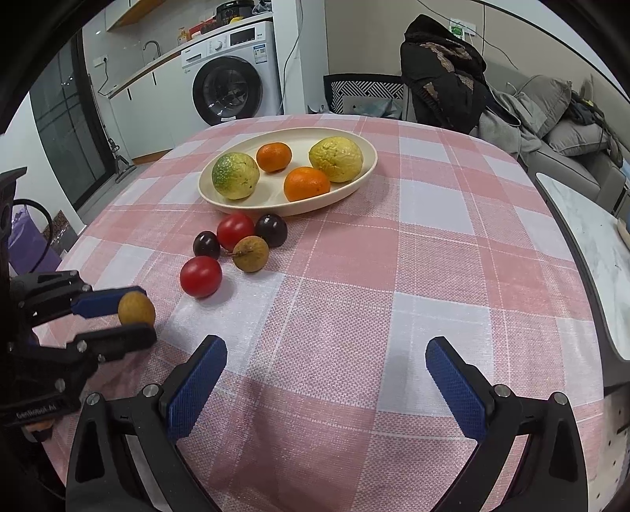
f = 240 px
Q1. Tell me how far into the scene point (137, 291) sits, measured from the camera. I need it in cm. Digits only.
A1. 12.8

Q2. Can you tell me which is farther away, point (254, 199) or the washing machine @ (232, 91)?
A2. washing machine @ (232, 91)

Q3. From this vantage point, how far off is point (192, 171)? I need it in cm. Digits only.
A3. 30.1

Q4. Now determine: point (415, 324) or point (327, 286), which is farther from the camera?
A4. point (327, 286)

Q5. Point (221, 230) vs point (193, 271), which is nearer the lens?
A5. point (193, 271)

